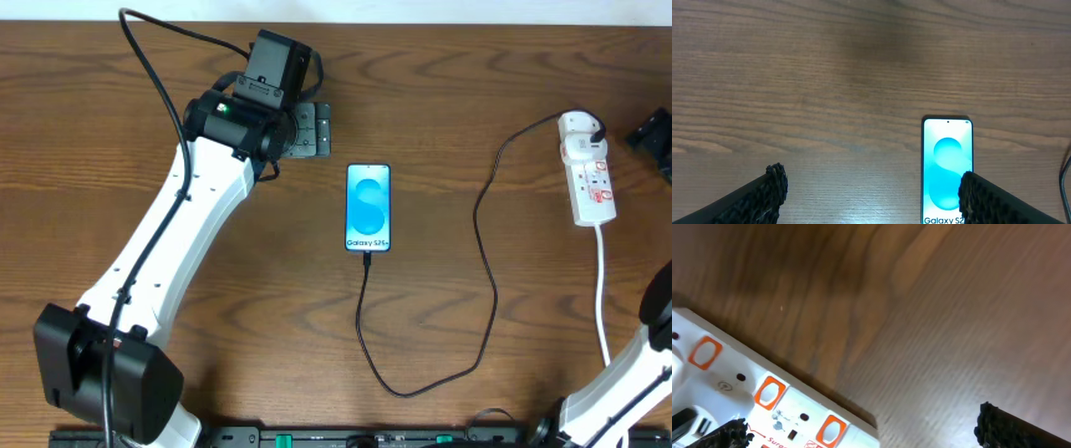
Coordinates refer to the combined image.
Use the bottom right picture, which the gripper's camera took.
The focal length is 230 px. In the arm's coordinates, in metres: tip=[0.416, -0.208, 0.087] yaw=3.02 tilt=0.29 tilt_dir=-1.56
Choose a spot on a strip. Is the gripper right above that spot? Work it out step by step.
Strip: pixel (780, 402)
Going straight down, the gripper lands at: (857, 374)
Error right in the picture ≈ -0.057 m
Error up in the picture ≈ -0.016 m
Picture right, in the arm's axes = (cos(yaw), sin(yaw)) = (cos(3.02), sin(3.02)) = (-0.993, 0.121)
Picture up, in the arm's axes = (-sin(yaw), cos(yaw)) = (-0.121, -0.993)
Move = error right × picture right + error up × picture up = -0.057 × (-0.993, 0.121) + (-0.016) × (-0.121, -0.993) = (0.059, 0.009) m
Goal = tip + move = (0.416, -0.208) + (0.059, 0.009) = (0.475, -0.199) m
Distance to move = √(0.059² + 0.009²) = 0.060 m
Lined up (within 0.02 m)? 0.060 ≥ 0.02, so no
